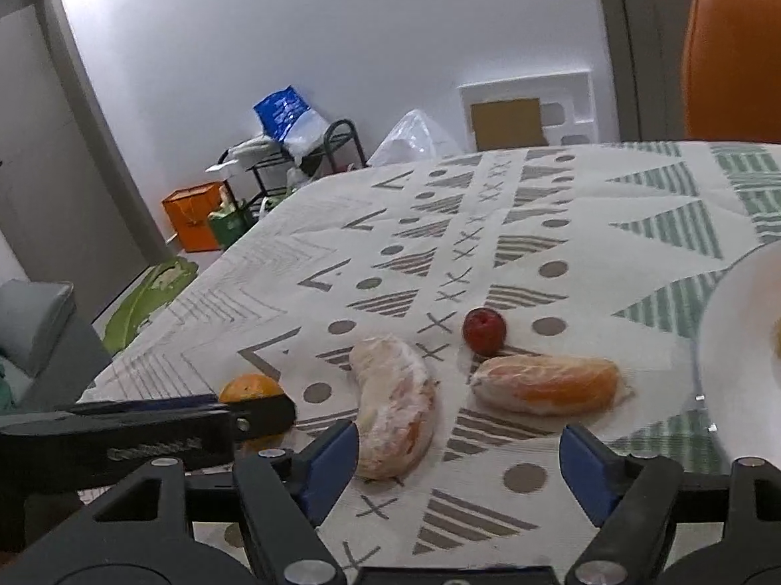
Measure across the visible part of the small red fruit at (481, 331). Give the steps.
Actual size ~ 2.3 cm
Opposite edges: (462, 331), (506, 331)
Size in the image = 506 - 462 = 44 px
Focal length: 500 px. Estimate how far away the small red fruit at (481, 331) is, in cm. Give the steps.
Depth = focal length * actual size / size in the image = 500 * 2.3 / 44 = 26.1 cm
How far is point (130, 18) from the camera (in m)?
1.708
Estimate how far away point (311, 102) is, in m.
1.817
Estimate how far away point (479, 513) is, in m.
0.190
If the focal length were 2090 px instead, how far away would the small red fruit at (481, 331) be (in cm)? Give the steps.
Depth = focal length * actual size / size in the image = 2090 * 2.3 / 44 = 109.2 cm
